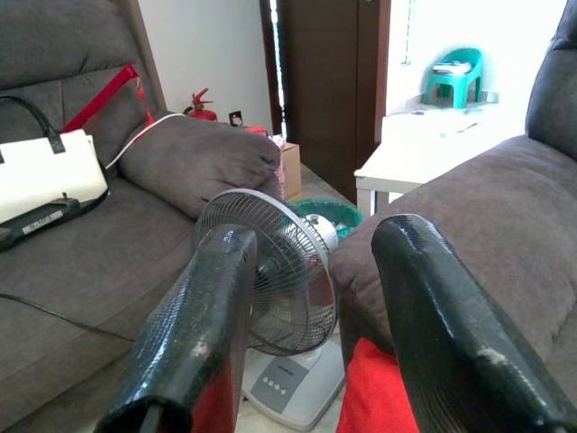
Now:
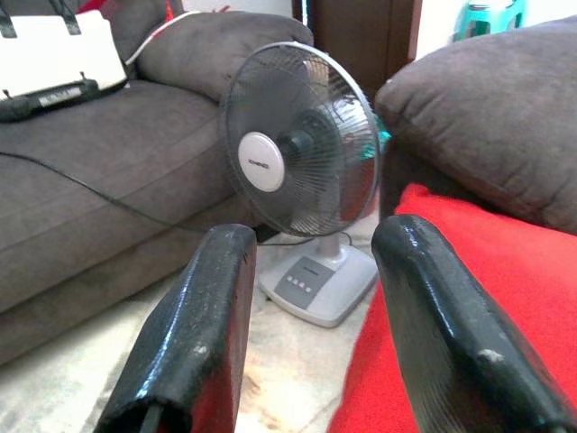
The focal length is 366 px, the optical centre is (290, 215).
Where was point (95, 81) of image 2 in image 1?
[76, 201]
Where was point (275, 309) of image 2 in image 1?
[252, 411]
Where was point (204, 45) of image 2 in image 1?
[180, 164]
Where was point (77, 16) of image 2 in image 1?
[61, 135]
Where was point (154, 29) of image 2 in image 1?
[135, 133]
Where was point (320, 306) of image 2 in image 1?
[295, 409]
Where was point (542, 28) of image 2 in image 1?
[471, 186]
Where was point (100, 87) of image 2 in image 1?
[81, 206]
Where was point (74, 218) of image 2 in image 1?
[52, 351]
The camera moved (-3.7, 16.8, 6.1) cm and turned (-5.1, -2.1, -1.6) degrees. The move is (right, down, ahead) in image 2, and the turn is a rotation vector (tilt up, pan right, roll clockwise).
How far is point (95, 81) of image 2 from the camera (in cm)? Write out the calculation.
Same point in image 1: (76, 201)
Lens distortion: small
Corrected for the turn = (76, 201) rotated by (5.1, 2.1, 1.6) degrees = (93, 163)
Disparity in y = 163 - 81 = 82 px
Pixels from centre = 163 - 215 = -52 px
Depth = (focal length · move down - pixels from centre · move ahead) / disparity = (366 · 16.8 - (-52) · 6.1) / 82 = (6148.8 - (-317.2)) / 82 = 6466 / 82 = 78.9 cm
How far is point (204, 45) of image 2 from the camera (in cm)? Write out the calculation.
Same point in image 1: (180, 164)
Lens distortion: small
Corrected for the turn = (180, 164) rotated by (5.1, 2.1, 1.6) degrees = (195, 128)
Disparity in y = 128 - 45 = 83 px
Pixels from centre = 128 - 215 = -87 px
Depth = (focal length · move down - pixels from centre · move ahead) / disparity = (366 · 16.8 - (-87) · 6.1) / 83 = (6148.8 - (-530.7)) / 83 = 6679.5 / 83 = 80.5 cm
